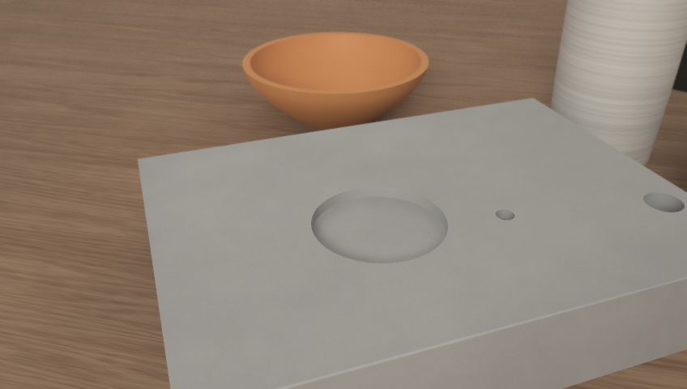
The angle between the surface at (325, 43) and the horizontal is 66 degrees.
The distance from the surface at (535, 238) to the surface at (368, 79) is 25 centimetres.
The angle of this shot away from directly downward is 59 degrees.
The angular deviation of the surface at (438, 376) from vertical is 0 degrees.
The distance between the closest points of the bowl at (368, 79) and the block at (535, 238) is 4 centimetres.
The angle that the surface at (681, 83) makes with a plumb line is 11 degrees.
